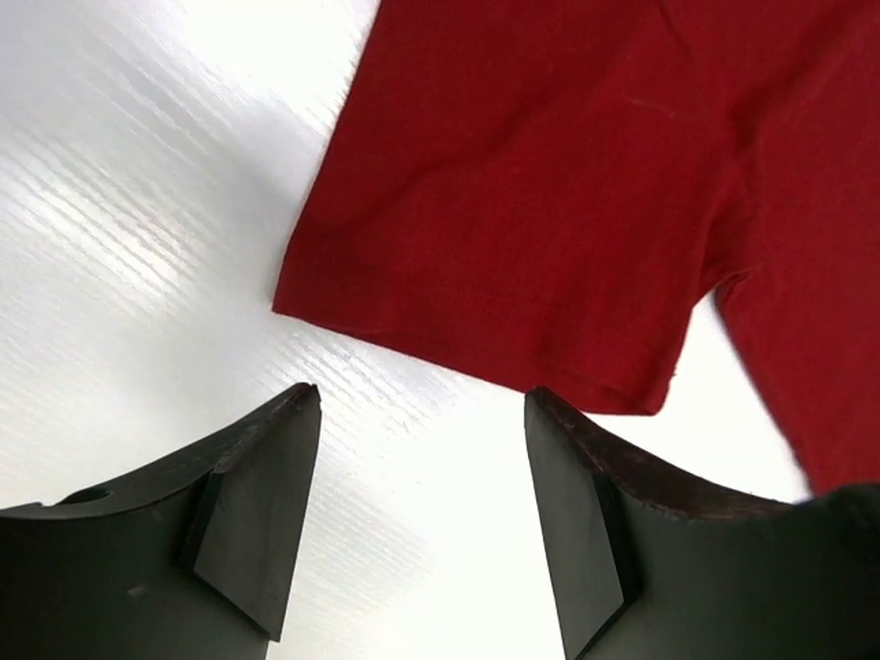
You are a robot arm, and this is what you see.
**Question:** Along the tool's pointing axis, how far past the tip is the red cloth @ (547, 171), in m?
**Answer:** 0.108 m.

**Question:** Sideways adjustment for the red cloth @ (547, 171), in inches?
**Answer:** 1.9 in right.

